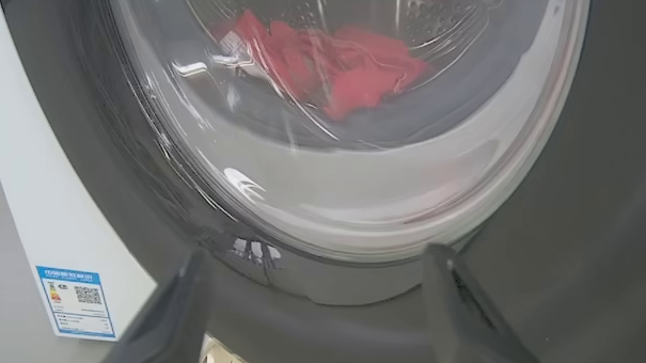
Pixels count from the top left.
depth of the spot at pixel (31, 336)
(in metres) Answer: 0.605m.
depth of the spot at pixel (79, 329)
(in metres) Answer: 0.586m.
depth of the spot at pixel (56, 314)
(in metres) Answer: 0.574m.
